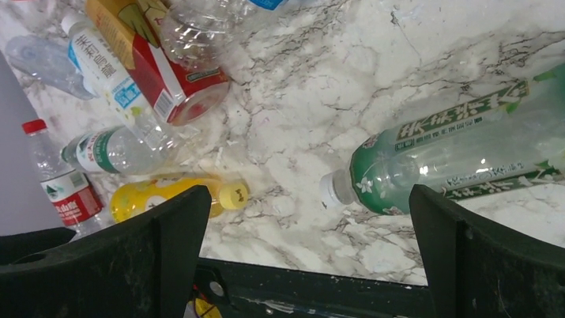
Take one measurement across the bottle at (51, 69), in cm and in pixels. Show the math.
Real span ~ 5.3 cm
Opposite edges: (44, 83), (63, 48)
Span in the image = sqrt((63 - 44)**2 + (83 - 48)**2) = 40 px
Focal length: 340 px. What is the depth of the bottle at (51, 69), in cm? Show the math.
Distance = focal length * real span / span in the image = 340 * 5.3 / 40 = 45.0 cm
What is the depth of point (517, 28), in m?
0.214
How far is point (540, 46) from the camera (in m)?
0.211
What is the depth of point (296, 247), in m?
0.410
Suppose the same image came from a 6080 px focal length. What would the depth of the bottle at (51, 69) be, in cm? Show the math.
Distance = focal length * real span / span in the image = 6080 * 5.3 / 40 = 805.6 cm
